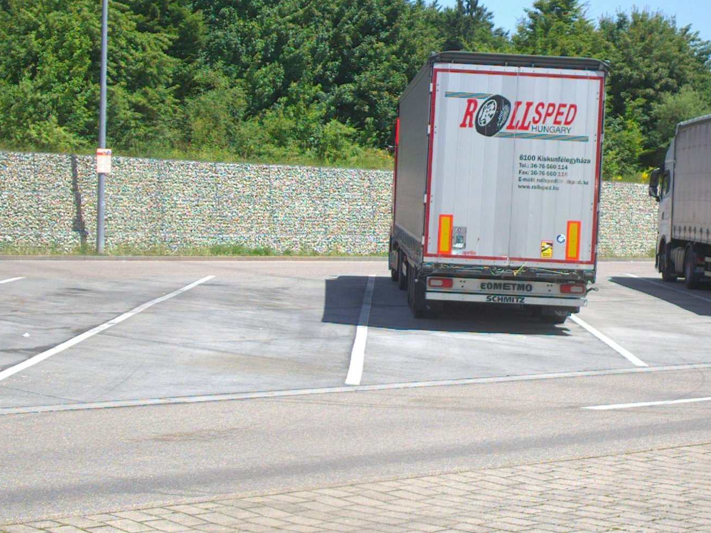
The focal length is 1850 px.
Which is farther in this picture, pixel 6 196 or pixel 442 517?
pixel 6 196

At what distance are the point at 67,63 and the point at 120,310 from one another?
2454cm

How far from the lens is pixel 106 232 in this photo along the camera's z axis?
48.6 meters

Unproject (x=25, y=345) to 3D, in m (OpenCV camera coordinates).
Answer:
(-3.89, 0.93, 21.79)

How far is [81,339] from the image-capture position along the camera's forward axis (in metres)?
22.9

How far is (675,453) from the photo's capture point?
11.7 m

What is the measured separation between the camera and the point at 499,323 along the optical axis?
2868 centimetres

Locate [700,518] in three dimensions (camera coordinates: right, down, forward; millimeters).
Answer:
(1756, 1273, 9353)

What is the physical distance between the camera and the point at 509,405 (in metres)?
16.7

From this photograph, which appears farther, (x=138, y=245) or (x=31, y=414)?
(x=138, y=245)

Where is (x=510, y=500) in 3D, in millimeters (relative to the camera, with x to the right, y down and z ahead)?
(821, 1230, 9752)

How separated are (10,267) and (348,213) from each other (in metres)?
16.9

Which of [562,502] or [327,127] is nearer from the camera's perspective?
[562,502]

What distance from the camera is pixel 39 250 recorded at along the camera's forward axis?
153 ft

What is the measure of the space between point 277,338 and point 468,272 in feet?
12.2

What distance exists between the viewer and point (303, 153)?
56727 mm

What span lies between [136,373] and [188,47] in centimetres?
3778

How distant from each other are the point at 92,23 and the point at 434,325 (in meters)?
26.6

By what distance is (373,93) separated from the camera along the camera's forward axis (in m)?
59.8

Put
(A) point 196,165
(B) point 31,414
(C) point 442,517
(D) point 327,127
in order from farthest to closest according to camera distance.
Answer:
(D) point 327,127, (A) point 196,165, (B) point 31,414, (C) point 442,517

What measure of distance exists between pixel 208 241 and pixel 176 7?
8515mm

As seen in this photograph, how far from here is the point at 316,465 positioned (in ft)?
39.1

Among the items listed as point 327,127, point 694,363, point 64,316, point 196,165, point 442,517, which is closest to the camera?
point 442,517
